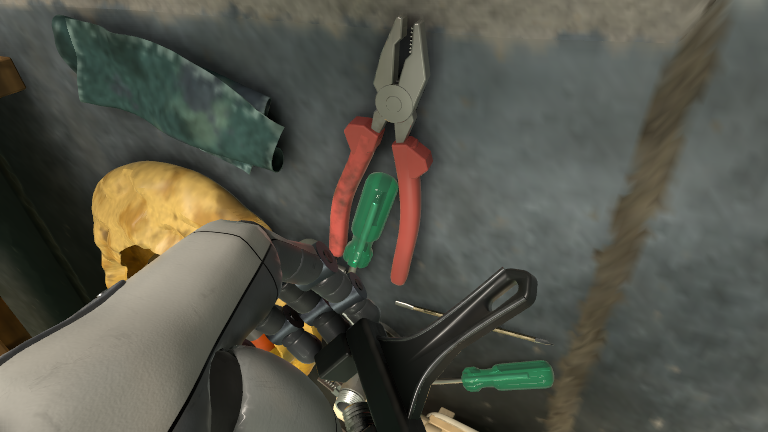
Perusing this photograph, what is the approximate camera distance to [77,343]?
0.074 m

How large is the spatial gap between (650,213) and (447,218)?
0.398 feet

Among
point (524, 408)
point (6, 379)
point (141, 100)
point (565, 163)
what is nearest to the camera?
point (6, 379)

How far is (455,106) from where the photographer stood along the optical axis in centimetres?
25.5

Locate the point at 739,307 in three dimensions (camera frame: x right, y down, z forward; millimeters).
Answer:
(215, 55, 263)

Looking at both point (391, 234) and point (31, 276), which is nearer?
point (391, 234)

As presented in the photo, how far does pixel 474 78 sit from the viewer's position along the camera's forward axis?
24.2 centimetres

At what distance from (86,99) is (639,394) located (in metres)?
0.476

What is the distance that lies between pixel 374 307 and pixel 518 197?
126 millimetres

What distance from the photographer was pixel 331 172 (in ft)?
1.037

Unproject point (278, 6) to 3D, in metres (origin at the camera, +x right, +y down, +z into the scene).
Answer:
(-0.063, -0.126, 0.261)

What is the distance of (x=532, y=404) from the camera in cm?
38.3

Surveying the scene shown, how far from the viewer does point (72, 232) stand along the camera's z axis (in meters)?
0.501

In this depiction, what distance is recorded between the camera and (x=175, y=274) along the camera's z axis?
0.331ft

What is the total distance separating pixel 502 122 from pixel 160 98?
0.781ft

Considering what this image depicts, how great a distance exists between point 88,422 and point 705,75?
0.854 feet

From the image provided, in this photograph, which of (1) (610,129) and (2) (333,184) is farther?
(2) (333,184)

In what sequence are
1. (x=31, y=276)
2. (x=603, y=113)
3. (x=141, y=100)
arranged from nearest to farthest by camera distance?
(x=603, y=113)
(x=141, y=100)
(x=31, y=276)

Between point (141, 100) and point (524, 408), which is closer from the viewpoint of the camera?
point (141, 100)

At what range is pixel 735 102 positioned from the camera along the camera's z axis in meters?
0.206

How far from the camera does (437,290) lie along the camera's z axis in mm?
345

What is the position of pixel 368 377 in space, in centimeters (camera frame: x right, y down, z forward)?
(-0.6, 6.8, 18.2)
